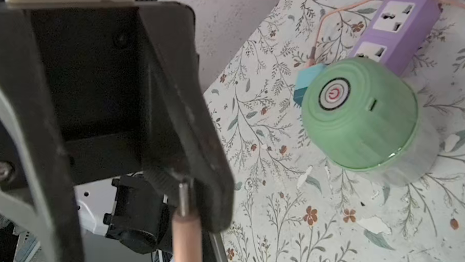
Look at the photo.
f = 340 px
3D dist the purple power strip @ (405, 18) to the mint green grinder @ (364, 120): 16.9cm
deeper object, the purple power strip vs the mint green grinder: the purple power strip
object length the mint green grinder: 12.6cm
